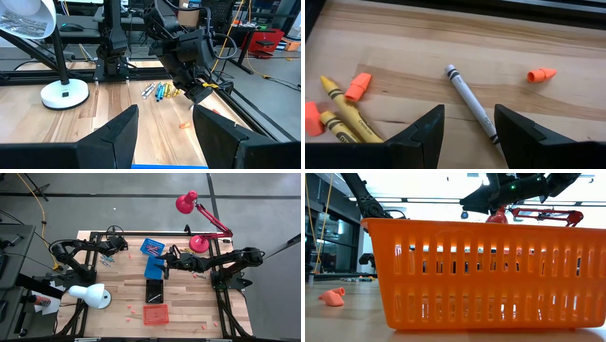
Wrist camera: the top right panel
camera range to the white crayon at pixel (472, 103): 12.1 cm
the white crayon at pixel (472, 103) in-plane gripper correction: 0.3 cm right and 0.1 cm up
